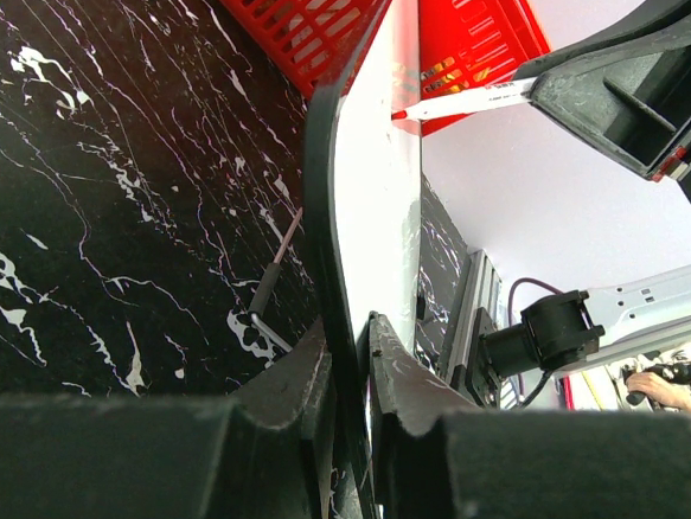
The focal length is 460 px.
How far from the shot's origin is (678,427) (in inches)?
1.31

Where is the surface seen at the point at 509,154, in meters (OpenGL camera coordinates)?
(0.276, 0.177, -0.774)

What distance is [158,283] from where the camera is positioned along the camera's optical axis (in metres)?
0.266

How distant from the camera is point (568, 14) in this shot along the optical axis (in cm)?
69.1

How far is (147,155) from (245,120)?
134 millimetres

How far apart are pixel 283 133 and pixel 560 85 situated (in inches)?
12.09

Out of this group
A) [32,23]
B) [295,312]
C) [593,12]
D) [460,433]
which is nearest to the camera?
[460,433]

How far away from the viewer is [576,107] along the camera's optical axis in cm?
21.4

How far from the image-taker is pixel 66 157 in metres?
0.255

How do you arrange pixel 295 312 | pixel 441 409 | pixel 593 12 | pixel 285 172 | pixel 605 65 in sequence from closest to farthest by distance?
pixel 441 409 → pixel 605 65 → pixel 295 312 → pixel 285 172 → pixel 593 12

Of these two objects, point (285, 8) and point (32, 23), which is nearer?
point (32, 23)

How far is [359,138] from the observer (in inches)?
4.75

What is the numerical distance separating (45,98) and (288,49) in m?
0.302

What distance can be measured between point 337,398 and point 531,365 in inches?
21.88

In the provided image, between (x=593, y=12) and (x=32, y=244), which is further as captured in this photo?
(x=593, y=12)

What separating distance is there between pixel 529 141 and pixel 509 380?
1.274 ft

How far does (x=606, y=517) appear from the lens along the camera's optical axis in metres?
0.029

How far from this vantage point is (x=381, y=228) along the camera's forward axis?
0.161 metres

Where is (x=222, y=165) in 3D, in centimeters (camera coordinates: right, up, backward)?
(-9.6, 7.3, -36.2)

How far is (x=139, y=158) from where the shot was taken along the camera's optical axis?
0.297 meters

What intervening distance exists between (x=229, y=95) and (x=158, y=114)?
0.099 meters

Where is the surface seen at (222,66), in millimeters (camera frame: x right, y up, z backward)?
(-112, 175, -423)

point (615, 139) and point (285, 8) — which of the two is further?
point (285, 8)
